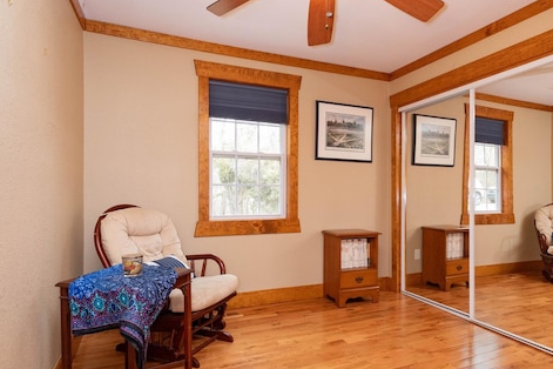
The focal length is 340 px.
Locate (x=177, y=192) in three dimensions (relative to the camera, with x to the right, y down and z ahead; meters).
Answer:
(-0.91, 0.08, 3.33)

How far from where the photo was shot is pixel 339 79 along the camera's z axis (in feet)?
12.9

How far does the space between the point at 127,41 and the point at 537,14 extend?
332 centimetres

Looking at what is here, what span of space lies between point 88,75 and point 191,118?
88 cm

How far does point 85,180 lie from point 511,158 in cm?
374

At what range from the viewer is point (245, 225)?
3.48 m

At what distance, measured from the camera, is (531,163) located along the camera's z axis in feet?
9.29

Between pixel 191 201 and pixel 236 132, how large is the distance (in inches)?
33.0

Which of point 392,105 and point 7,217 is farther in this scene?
point 392,105

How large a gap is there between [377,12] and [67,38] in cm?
226

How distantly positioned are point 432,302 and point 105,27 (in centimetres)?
403

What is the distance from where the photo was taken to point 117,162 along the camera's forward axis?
3.18 metres

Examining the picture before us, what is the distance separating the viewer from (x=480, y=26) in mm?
2901

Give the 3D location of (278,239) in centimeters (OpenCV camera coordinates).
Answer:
(3, 58, 361)

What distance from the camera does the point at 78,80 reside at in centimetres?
291

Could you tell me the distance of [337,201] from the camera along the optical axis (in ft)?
12.7

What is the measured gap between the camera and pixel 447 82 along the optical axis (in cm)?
327

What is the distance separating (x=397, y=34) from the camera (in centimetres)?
313

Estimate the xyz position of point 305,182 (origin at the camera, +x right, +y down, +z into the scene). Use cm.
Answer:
(33, -1, 373)

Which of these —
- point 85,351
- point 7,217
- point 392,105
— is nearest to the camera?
point 7,217

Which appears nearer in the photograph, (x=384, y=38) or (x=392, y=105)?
(x=384, y=38)

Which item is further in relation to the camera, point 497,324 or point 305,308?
point 305,308

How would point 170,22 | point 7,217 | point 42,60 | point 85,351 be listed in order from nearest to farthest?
point 7,217 < point 42,60 < point 85,351 < point 170,22
